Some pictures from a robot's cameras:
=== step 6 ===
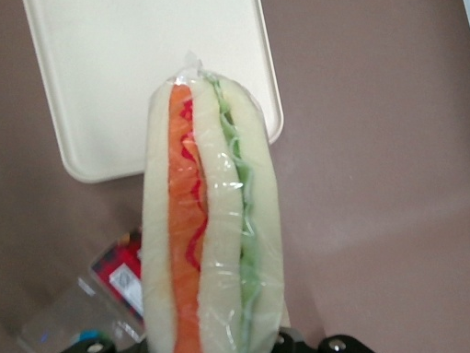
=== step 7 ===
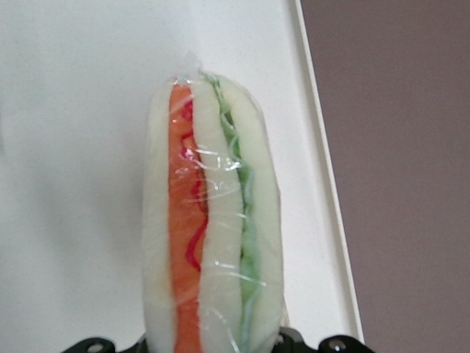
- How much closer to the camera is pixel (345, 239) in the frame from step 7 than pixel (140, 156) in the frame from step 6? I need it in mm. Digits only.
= 187
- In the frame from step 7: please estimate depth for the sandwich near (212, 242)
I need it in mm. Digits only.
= 106
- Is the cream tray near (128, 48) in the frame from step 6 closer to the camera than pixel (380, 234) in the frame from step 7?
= No
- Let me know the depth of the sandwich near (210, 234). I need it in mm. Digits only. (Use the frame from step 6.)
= 107
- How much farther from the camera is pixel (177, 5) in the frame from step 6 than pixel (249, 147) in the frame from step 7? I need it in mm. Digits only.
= 306
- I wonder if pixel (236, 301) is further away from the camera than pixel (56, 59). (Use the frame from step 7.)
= No
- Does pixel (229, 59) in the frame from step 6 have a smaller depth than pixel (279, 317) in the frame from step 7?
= No
